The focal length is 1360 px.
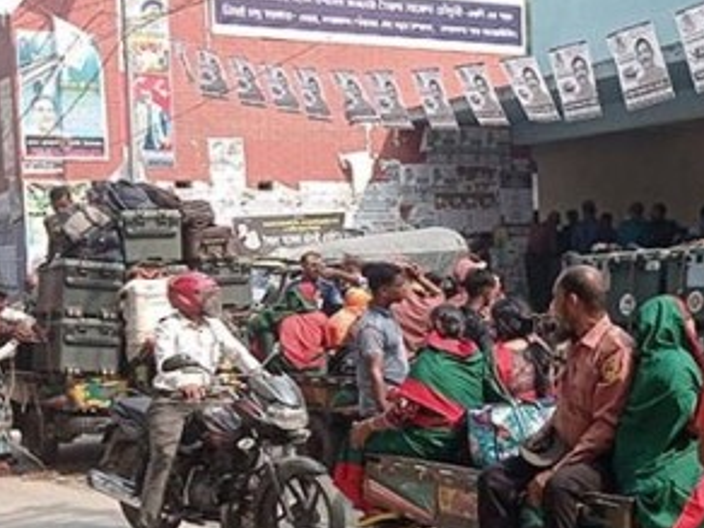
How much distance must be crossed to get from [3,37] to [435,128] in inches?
313

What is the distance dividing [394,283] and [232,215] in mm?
15984

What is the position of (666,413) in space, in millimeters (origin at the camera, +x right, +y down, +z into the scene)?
(1196, 569, 5079)

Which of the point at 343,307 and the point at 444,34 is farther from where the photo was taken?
the point at 444,34

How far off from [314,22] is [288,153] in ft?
8.59

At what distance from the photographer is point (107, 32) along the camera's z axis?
81.6 ft

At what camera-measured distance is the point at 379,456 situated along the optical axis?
6.80 metres

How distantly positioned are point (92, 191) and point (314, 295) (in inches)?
96.3

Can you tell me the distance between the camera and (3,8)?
1957 cm

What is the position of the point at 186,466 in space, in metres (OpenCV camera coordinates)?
(-1.00, 1.23, 8.40)

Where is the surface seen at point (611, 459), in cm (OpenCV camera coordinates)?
(102, 77, 530)

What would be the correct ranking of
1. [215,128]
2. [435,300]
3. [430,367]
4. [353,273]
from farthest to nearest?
[215,128]
[353,273]
[435,300]
[430,367]

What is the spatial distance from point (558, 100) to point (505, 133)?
6.86 m

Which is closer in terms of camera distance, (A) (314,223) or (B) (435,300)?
(B) (435,300)

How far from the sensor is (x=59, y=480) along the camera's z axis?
11.8 metres

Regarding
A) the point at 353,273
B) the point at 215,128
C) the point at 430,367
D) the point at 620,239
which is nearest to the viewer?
the point at 430,367

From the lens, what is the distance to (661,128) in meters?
21.5

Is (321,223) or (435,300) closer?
(435,300)

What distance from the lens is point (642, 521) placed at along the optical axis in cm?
494

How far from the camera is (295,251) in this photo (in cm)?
1774

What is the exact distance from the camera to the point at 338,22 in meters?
26.8

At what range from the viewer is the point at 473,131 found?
76.5 feet

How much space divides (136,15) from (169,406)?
687 inches
